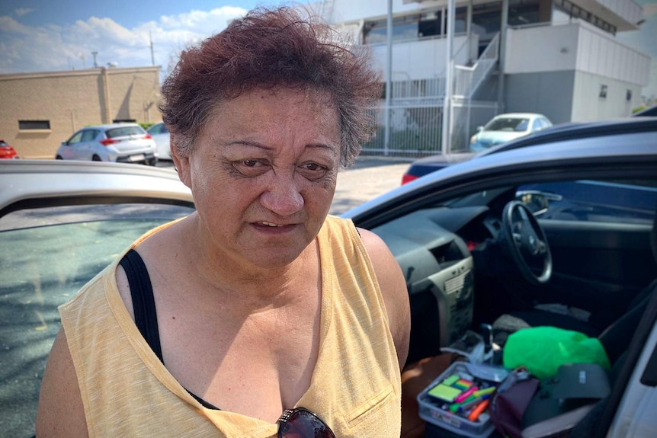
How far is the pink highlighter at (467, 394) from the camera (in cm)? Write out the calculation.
Edge pixels: (455, 402), (476, 386)
Real span ~ 13.3 cm
Span in the image = sqrt((476 - 455)**2 + (402 - 386)**2) = 26 px
Focal length ~ 510 px
Distance = focal length * real span / span in the image = 510 * 13.3 / 26 = 260.9 cm
